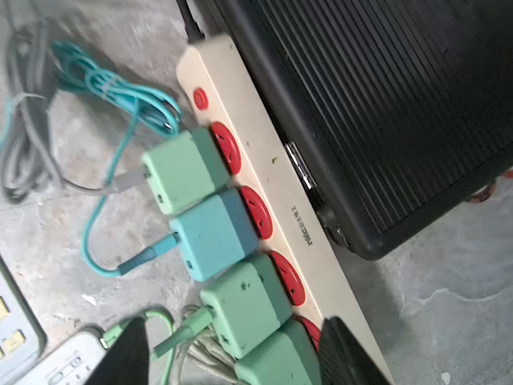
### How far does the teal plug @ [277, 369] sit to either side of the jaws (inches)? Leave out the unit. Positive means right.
1.2

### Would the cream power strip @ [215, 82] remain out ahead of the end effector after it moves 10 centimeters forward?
yep

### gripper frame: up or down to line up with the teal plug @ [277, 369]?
down

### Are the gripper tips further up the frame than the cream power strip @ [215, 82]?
nope

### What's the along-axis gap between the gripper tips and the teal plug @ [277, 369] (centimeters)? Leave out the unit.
6.9

